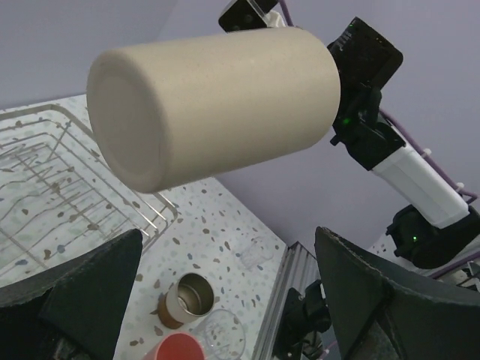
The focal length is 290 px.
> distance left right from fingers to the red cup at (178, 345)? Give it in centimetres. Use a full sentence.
The lateral offset of the red cup at (178, 345) from the gripper fingertips is 8.9 cm left.
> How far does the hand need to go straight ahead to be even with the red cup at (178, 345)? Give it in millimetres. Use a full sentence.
Along the tool axis, the red cup at (178, 345) sits beyond the tool tip by 26 mm.
